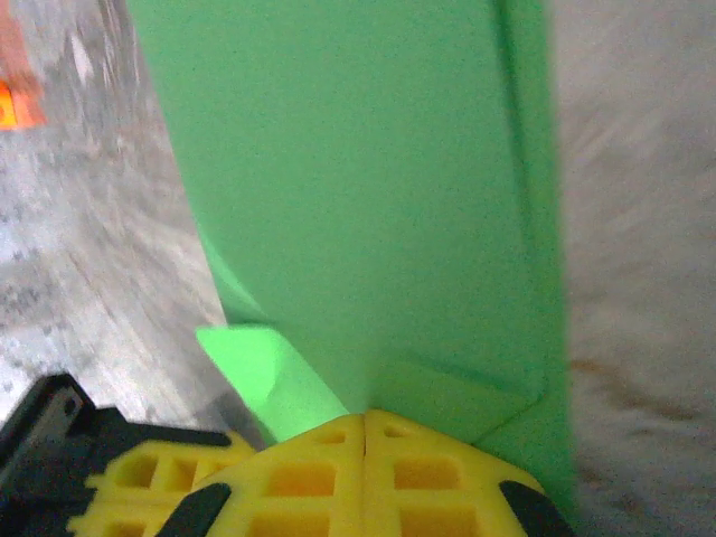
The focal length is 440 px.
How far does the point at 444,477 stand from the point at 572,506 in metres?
0.02

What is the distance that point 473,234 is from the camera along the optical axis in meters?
0.06

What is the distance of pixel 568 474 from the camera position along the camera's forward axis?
6.2 cm

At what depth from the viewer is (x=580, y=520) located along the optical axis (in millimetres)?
63

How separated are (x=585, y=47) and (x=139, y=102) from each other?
0.13 meters

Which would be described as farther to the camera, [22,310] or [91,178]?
[22,310]

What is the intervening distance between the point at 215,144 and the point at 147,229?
81 mm

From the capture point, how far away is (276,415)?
12.9cm

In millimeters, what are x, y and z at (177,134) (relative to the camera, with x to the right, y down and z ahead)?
(-51, -38, 122)

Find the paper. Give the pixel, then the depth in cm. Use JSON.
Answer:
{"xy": [358, 190], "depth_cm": 7.5}

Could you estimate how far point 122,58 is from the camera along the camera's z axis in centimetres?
13.5

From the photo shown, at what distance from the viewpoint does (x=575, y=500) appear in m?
0.06

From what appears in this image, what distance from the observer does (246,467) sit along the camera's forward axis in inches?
2.71

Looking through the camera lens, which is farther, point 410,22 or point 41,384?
point 41,384

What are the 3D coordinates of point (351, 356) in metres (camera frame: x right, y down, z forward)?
(-0.002, 0.018, 0.091)

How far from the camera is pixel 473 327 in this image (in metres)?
0.07

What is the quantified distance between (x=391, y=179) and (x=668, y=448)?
0.165 ft

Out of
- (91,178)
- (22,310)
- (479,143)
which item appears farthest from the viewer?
(22,310)
